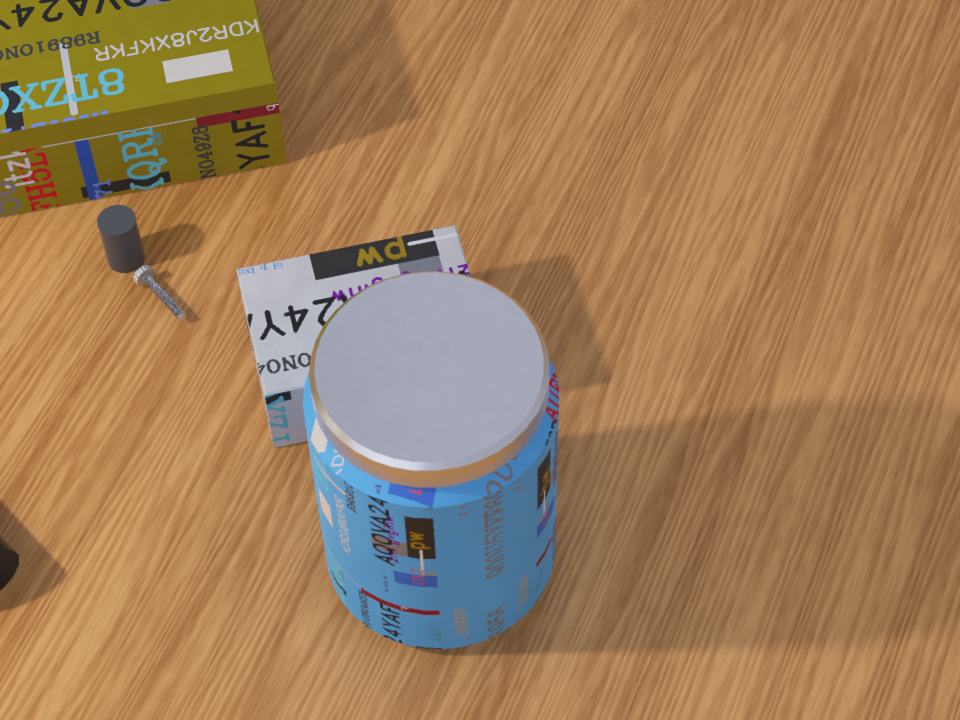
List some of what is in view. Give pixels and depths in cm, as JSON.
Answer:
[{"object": "bolt", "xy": [148, 279], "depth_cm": 90.4}, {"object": "cap", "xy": [121, 238], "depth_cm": 89.5}]

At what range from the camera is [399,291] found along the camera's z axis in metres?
0.74

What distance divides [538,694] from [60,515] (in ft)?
0.67

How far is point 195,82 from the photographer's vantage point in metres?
0.90

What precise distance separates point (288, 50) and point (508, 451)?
33.8 centimetres

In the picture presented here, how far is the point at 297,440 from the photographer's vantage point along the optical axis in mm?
862

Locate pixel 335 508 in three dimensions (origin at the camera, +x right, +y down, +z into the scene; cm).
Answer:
(-5.1, 5.2, 75.0)

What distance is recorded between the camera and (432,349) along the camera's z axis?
729 millimetres

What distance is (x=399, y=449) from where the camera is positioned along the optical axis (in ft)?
2.32

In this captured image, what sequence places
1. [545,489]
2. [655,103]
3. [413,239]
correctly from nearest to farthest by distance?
[545,489] < [413,239] < [655,103]

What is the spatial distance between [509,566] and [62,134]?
283 millimetres

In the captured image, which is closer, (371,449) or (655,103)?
(371,449)

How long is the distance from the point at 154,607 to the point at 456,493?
167mm

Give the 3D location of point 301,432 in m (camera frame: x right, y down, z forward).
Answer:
(-0.072, 0.029, 0.858)

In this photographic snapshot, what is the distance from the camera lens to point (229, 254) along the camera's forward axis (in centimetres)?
91.9

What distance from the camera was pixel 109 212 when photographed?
35.40 inches

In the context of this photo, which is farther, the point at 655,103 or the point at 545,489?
the point at 655,103

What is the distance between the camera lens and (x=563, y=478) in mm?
853
